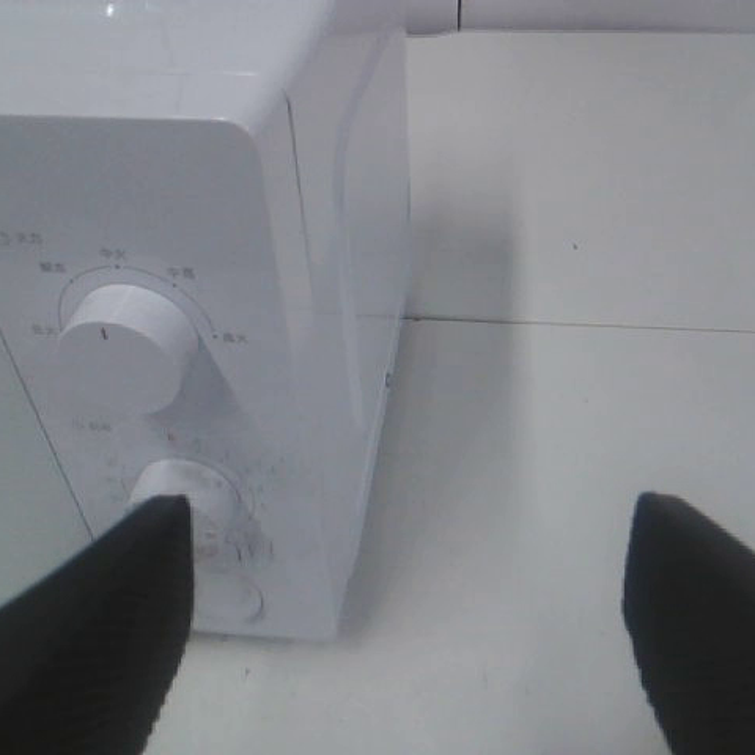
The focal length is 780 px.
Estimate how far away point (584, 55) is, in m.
0.95
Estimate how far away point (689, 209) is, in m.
0.66
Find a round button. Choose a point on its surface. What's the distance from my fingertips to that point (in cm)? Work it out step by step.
Where the fingertips would meet: pixel (413, 552), depth ≈ 12.0 cm
Round button: pixel (126, 342), depth ≈ 22.3 cm
Ahead = object depth - fingertip depth = 22.3 - 12.0 = 10.3 cm
Right of the fingertips ≈ -8.1 cm
Down from the fingertips ≈ -3.3 cm
Distance = √(ahead² + right² + down²) = √(10.3² + (-8.1)² + (-3.3)²) = 13.5 cm
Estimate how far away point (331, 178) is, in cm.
28.4
